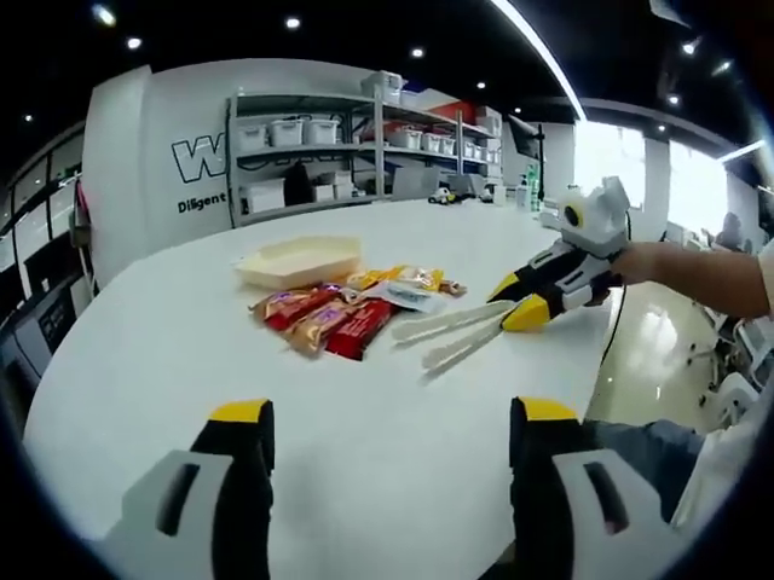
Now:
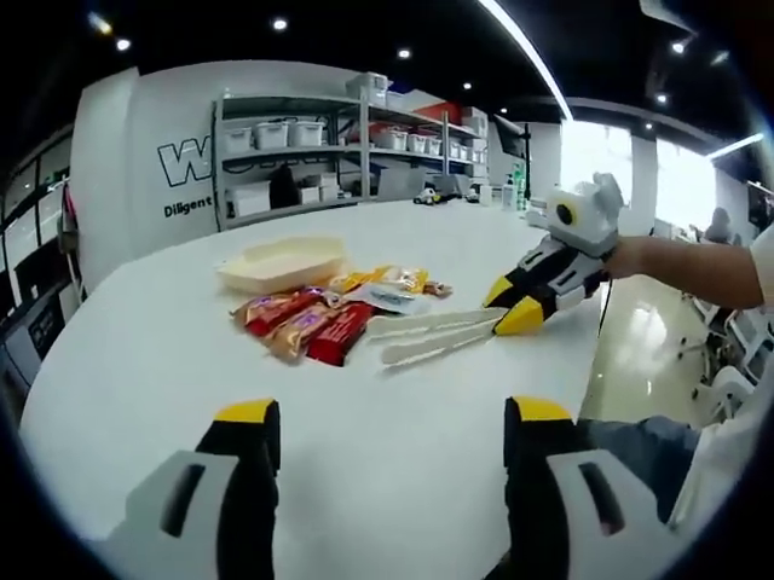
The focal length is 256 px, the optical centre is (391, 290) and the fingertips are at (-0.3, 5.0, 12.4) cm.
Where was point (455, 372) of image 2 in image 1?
[464, 370]
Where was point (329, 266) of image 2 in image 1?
[347, 264]
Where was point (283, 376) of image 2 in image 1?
[302, 370]
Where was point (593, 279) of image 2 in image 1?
[600, 280]
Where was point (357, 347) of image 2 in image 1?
[375, 342]
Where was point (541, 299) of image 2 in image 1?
[547, 296]
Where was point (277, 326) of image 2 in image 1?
[297, 321]
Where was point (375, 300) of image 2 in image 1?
[392, 297]
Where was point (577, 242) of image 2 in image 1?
[583, 242]
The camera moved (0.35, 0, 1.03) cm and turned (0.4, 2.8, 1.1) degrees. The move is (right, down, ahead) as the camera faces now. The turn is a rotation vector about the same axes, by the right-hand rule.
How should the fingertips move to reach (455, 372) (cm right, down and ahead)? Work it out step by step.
In image 1: (464, 370)
Lens distortion: small
Without the rotation = (464, 370) rotated by (-0.4, -2.8, -1.1) degrees = (452, 370)
Parallax in x = 452 - 455 = -3 px, too small to triangulate
Depth by eye ≈ 18.3 cm
Right of the camera ≈ 4.9 cm
Down from the camera ≈ 6.3 cm
Offset = (right, down, depth) - fingertips = (4.9, 6.3, 18.3) - (-0.3, 5.0, 12.4) = (5.2, 1.3, 5.9) cm
Between the fingers? no
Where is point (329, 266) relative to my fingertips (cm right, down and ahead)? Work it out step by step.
In image 1: (347, 264)
Lens distortion: small
Without the rotation = (347, 264) rotated by (-0.4, -2.8, -1.1) degrees = (334, 267)
Parallax in x = 334 - 329 = 5 px, too small to triangulate
Depth by eye ≈ 33.3 cm
Right of the camera ≈ -8.3 cm
Down from the camera ≈ -3.2 cm
Offset = (right, down, depth) - fingertips = (-8.3, -3.2, 33.3) - (-0.3, 5.0, 12.4) = (-8.0, -8.2, 20.9) cm
Between the fingers? no
